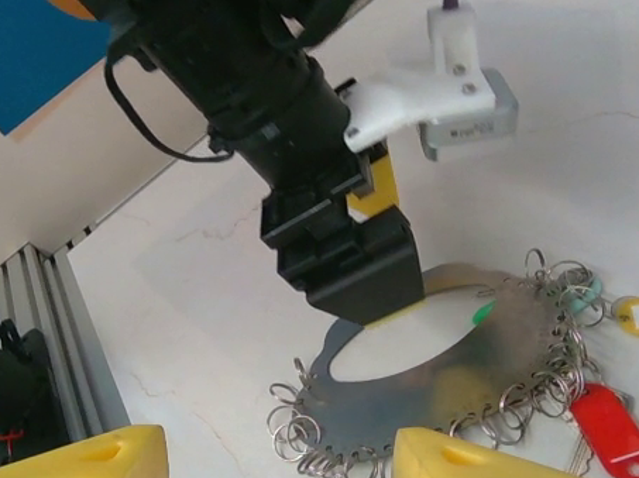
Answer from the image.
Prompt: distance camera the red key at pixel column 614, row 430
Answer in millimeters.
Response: 262 millimeters or so.

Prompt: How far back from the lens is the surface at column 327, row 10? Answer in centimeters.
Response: Looks like 22.1 centimeters.

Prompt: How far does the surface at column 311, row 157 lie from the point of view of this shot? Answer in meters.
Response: 0.261 meters or so.

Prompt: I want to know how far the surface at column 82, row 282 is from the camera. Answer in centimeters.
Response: I'd estimate 58.8 centimeters.

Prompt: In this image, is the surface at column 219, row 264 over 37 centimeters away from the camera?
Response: yep

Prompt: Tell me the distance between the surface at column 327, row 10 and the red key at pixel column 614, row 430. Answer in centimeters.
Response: ~22.5 centimeters

